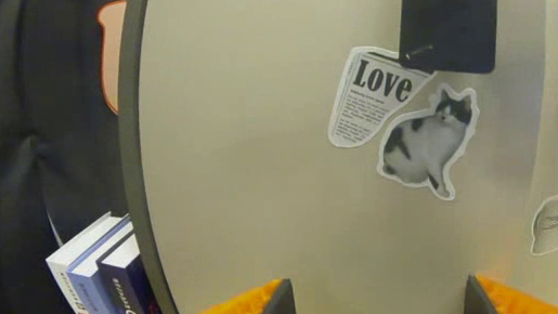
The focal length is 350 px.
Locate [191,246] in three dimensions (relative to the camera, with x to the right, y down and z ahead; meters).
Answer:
(-0.067, 0.073, 0.242)

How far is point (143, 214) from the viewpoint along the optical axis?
252 millimetres

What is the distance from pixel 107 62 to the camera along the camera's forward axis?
70.2 cm

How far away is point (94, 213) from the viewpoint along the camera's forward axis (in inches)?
31.66

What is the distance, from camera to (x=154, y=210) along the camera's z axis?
0.24 meters

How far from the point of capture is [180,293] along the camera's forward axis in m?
0.27

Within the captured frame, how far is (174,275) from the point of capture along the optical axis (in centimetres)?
25.9

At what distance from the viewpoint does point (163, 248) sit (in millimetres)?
251

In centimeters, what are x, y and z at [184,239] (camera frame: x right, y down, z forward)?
(-7.2, 6.8, 24.2)

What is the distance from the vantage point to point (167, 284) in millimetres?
272

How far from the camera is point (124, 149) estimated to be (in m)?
0.24
